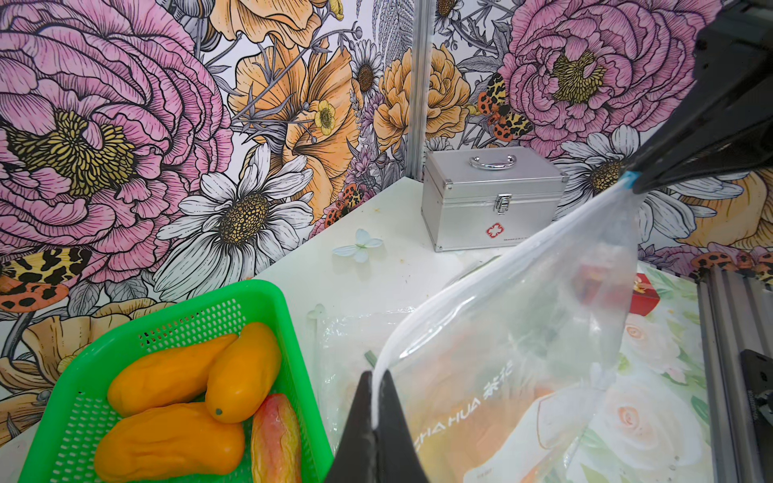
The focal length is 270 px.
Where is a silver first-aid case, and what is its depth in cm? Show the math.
Pixel: (492, 195)
Opposite edges: (492, 148), (497, 246)
Span in the image = √((497 − 492)² + (246 − 148)²) = 98 px
Real span ≈ 20.9 cm
Depth = focal length × real span / span in the image = 270 × 20.9 / 98 = 57.6 cm
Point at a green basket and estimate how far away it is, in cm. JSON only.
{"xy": [79, 418], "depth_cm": 30.8}
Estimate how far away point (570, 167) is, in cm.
65.1
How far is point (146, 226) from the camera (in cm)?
39.2
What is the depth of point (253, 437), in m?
0.318
